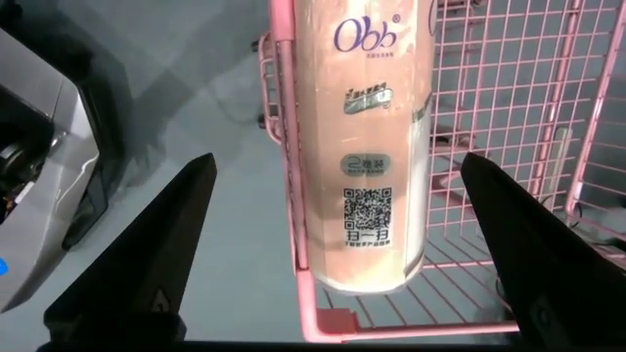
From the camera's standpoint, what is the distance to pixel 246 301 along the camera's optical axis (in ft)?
3.618

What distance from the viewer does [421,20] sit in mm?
164

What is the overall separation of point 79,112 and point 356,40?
0.671 meters

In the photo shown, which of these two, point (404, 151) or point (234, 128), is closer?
point (404, 151)

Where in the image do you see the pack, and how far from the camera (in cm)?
(367, 146), 17.5 cm

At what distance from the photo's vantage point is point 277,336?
116.7 centimetres

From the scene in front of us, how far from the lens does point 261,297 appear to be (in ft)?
3.608

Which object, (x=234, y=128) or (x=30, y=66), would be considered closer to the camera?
(x=30, y=66)

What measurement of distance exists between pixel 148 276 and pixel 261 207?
0.909m

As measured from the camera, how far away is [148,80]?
821 mm

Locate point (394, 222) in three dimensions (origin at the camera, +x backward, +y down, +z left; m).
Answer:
(-0.190, 0.027, -0.050)

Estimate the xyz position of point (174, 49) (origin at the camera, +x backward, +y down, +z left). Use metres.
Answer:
(-0.798, -0.316, 0.335)

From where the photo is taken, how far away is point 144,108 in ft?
2.775

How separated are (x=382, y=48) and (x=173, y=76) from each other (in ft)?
2.586

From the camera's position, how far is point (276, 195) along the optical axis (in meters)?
0.962

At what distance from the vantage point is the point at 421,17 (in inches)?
6.45

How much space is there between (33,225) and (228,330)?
0.696 metres

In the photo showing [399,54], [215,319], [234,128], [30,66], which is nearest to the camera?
[399,54]
